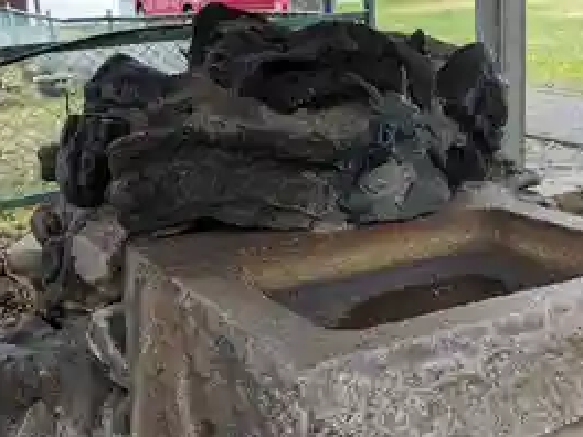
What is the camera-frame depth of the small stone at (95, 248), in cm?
233.8
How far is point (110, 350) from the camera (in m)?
2.32
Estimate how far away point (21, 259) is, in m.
3.62
